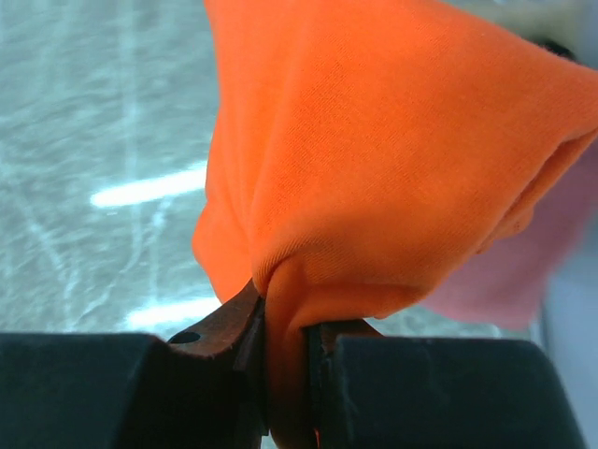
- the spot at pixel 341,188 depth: 8 cm.
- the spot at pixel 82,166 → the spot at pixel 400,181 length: 42 cm.
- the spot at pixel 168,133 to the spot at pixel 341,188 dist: 35 cm.
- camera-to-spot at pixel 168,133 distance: 38 cm.
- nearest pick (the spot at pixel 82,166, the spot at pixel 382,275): The spot at pixel 382,275.
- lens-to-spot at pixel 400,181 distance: 8 cm.
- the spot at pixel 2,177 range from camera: 41 cm.
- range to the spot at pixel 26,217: 42 cm.
